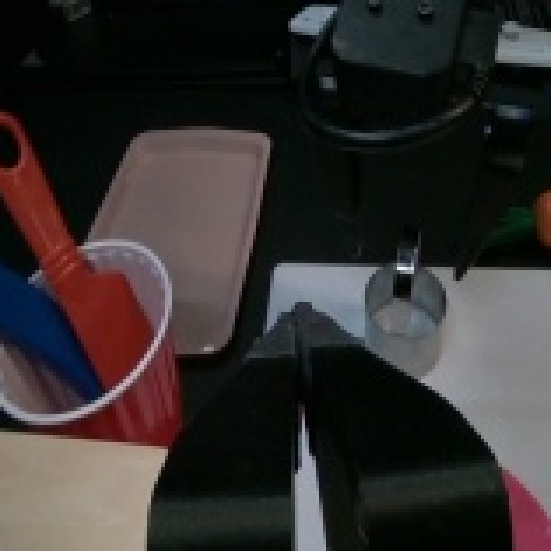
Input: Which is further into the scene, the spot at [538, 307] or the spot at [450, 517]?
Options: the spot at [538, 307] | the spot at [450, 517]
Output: the spot at [538, 307]
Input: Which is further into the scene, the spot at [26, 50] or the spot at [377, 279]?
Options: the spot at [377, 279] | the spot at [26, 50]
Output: the spot at [26, 50]
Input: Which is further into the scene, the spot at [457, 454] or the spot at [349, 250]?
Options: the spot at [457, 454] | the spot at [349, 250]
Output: the spot at [349, 250]
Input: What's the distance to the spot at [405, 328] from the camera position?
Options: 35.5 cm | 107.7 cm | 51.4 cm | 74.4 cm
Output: 35.5 cm
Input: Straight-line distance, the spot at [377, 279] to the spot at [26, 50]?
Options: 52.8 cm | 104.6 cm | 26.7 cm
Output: 52.8 cm
